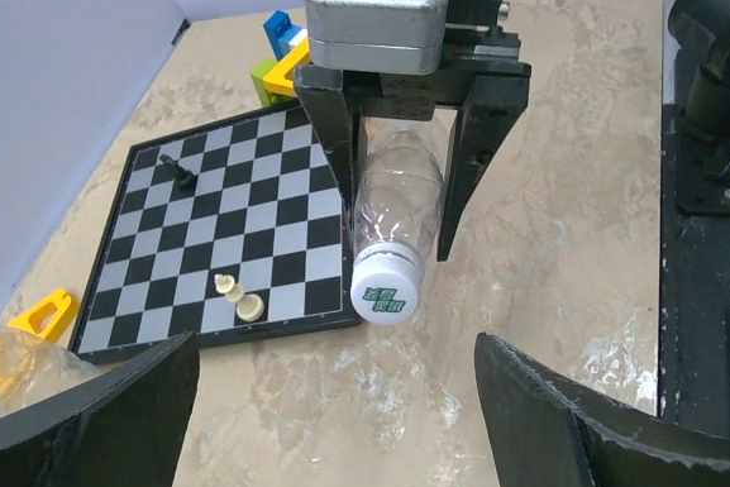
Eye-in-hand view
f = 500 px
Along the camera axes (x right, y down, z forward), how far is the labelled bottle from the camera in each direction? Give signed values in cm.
[1.7, -2.7, 23.2]
